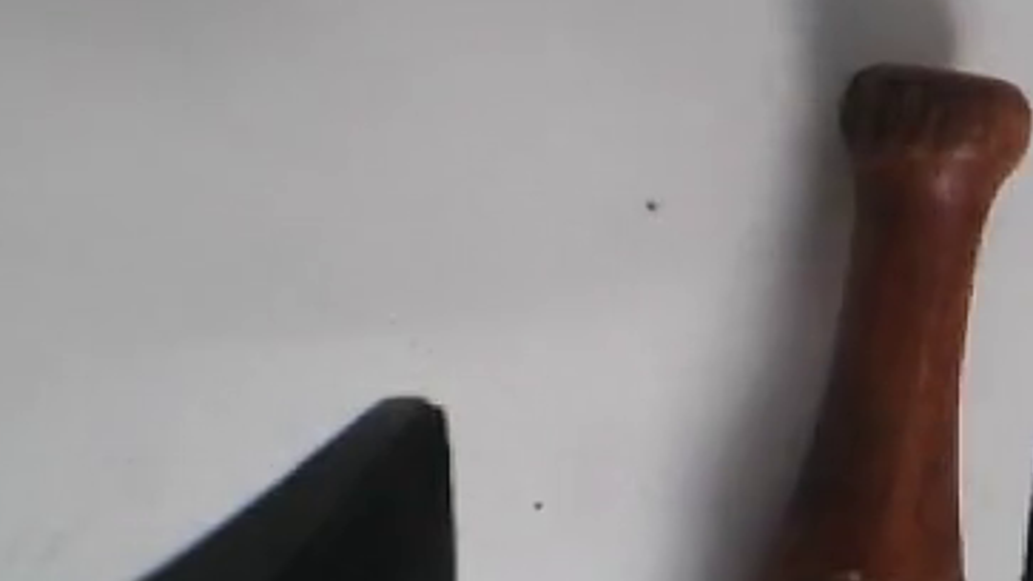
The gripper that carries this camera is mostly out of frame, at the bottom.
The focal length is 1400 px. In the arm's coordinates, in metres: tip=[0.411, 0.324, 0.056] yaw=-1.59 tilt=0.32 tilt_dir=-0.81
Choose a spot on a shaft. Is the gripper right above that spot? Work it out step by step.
Shaft: at (889, 522)
Going straight down, the gripper lands at: (609, 367)
Error right in the image ≈ 0.029 m
Error up in the image ≈ -0.013 m
Image right, in the arm's axes = (cos(yaw), sin(yaw)) = (cos(-1.59), sin(-1.59)) = (-0.019, -1.000)
Image up, in the arm's axes = (-sin(yaw), cos(yaw)) = (1.000, -0.019)
Move = error right · image right + error up · image up = 0.029 · (-0.019, -1.000) + (-0.013) · (1.000, -0.019) = (-0.014, -0.029) m
New position = tip + move = (0.411, 0.324) + (-0.014, -0.029) = (0.397, 0.295) m
Distance to move = √((-0.014)² + (-0.029)²) = 0.032 m
Lined up (within 0.02 m)? 0.032 ≥ 0.02, so no
